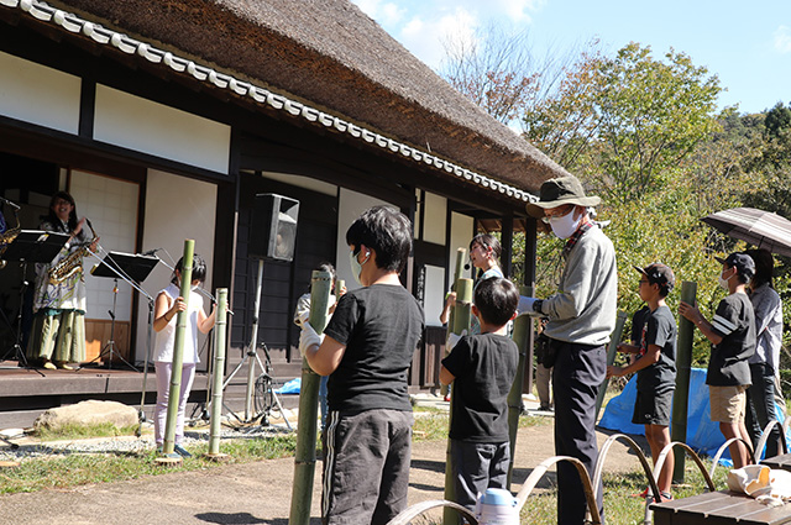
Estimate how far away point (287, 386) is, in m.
9.625
